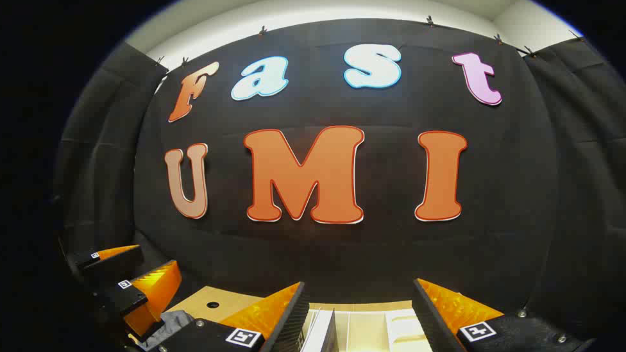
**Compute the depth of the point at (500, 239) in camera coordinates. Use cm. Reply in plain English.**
Relative to the camera, the point at (500, 239) sits at a depth of 46.1 cm.

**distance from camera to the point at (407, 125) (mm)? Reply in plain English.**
The depth of the point at (407, 125) is 523 mm.

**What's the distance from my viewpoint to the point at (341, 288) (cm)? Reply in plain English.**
Measured from the camera, the point at (341, 288) is 60.2 cm away.

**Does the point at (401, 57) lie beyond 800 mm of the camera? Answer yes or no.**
No

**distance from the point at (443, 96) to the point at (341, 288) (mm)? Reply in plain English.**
The actual distance between the point at (443, 96) and the point at (341, 288) is close to 798 mm.

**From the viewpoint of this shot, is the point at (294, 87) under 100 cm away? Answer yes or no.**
Yes

